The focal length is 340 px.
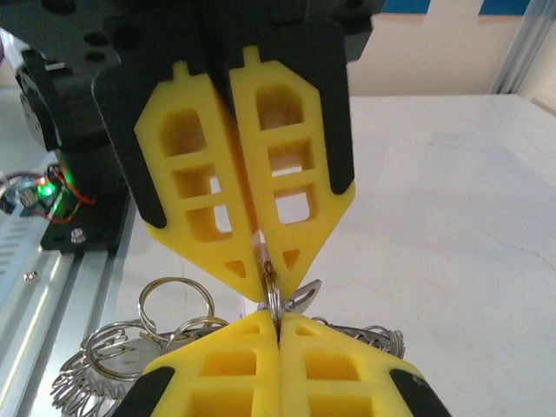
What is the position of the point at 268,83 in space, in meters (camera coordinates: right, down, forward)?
(-0.002, -0.027, 0.073)

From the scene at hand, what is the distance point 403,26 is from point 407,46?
40mm

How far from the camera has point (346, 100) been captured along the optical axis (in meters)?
0.07

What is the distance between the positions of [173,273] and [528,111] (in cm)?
68.8

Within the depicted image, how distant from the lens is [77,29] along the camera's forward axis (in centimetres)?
8.1

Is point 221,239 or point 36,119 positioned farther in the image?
point 36,119

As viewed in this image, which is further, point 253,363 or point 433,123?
point 433,123

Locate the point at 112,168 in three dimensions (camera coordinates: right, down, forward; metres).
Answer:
(-0.173, -0.042, 0.358)

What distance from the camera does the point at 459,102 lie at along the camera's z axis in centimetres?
64.5

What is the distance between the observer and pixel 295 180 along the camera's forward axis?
0.08 meters

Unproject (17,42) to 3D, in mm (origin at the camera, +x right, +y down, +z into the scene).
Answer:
(-202, -130, 264)

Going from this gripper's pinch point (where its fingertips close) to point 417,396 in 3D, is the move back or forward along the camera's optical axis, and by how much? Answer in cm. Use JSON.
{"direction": "back", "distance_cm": 3.7}

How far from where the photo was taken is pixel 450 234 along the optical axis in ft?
1.19

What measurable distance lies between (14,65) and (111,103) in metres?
0.29

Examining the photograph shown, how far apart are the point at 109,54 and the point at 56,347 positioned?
0.803 ft

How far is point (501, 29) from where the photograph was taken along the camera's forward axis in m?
0.67

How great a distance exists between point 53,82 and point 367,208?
0.32 meters

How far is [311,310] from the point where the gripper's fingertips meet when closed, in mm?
200

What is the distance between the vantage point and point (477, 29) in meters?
0.66

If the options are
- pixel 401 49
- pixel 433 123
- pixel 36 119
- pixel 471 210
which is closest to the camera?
pixel 36 119

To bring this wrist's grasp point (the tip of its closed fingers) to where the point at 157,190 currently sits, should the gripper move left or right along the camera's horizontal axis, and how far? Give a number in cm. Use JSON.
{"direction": "left", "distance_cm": 3.0}

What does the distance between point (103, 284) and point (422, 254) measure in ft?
0.99

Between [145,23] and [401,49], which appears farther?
[401,49]

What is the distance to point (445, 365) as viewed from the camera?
0.833 ft

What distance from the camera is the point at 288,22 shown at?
6.9cm

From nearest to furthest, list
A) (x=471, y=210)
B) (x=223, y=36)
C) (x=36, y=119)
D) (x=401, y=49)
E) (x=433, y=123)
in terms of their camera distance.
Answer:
1. (x=223, y=36)
2. (x=36, y=119)
3. (x=471, y=210)
4. (x=433, y=123)
5. (x=401, y=49)

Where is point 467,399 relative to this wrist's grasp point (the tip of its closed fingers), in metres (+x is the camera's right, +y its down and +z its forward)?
(0.133, 0.100, 0.142)
